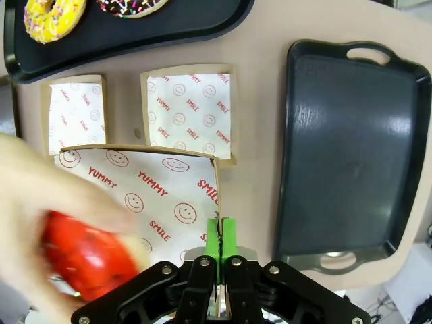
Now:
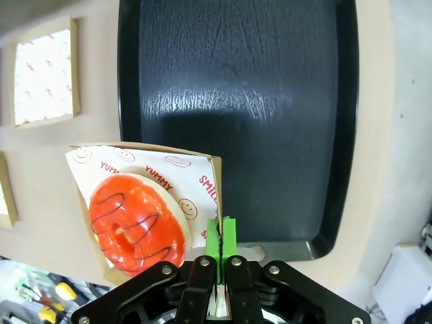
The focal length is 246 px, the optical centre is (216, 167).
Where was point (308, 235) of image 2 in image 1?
[380, 240]
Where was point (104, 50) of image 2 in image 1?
[259, 100]
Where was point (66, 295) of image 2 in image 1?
hidden
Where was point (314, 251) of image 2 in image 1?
[385, 250]
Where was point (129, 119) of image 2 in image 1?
[287, 165]
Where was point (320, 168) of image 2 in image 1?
[396, 195]
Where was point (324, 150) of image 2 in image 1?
[399, 183]
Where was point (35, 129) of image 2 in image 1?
hidden
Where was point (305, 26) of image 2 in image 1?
[400, 99]
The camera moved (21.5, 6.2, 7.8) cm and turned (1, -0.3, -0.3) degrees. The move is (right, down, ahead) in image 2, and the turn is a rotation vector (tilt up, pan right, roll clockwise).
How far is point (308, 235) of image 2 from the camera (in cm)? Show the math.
In image 1: (380, 240)
Lens distortion: too large to triangulate
Depth by eye ≈ 34.1 cm
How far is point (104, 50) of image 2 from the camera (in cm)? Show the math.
In image 1: (259, 100)
Lens distortion: too large to triangulate
Depth by eye ≈ 27.5 cm
